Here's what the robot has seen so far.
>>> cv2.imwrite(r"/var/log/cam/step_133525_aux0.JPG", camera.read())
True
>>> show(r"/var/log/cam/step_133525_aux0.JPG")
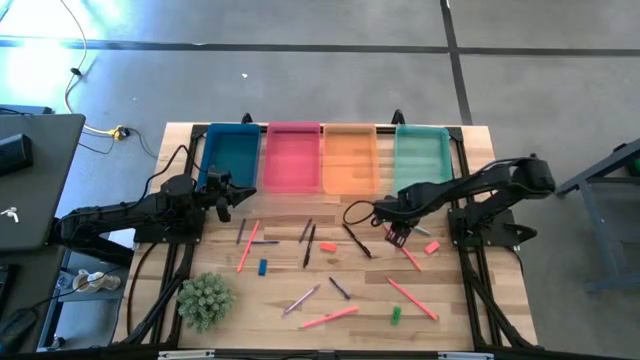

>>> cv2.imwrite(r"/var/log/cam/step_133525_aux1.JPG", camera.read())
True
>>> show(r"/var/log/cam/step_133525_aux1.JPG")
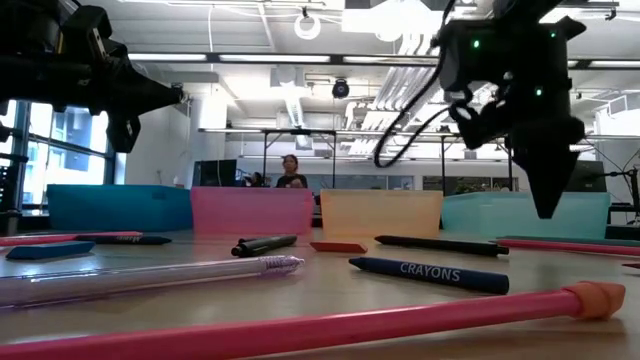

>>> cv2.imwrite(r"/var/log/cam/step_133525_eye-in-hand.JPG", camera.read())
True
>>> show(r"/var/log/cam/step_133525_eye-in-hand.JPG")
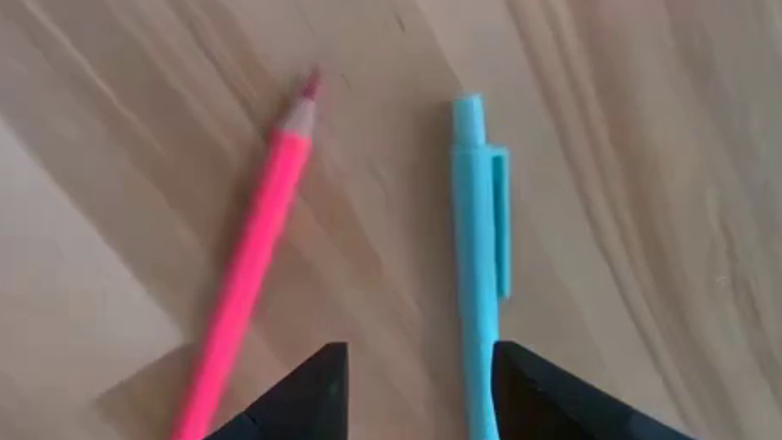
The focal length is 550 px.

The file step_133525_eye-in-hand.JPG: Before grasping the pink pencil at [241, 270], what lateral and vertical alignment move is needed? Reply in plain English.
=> To line the gripper up with the pink pencil at [241, 270], it should move 0.043 m left and 0.010 m up.
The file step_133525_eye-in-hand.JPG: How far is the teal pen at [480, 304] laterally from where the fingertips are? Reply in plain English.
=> The lateral shift required before the jaws line up with the teal pen at [480, 304] is 0.016 m right.
